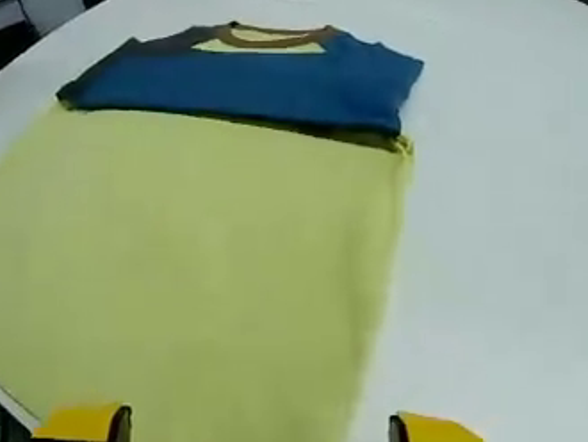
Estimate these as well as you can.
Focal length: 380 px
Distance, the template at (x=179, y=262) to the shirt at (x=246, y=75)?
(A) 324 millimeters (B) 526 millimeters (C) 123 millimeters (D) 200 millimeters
(D)
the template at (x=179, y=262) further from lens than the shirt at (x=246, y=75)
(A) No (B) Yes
(A)
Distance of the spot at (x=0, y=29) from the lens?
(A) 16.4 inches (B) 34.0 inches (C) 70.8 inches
(C)
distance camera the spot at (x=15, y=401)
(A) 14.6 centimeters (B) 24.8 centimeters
(A)
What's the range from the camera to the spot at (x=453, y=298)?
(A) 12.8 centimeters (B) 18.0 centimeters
(B)
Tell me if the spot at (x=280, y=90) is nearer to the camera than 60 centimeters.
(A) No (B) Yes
(B)
